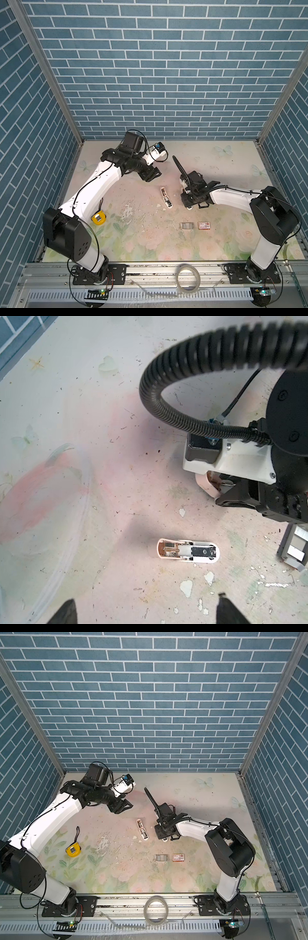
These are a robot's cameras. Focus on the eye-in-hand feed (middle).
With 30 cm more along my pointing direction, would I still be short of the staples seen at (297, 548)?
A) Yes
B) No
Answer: B
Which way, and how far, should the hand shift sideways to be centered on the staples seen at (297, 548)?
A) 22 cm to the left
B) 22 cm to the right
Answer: B
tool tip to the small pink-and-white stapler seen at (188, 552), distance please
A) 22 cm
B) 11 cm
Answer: A
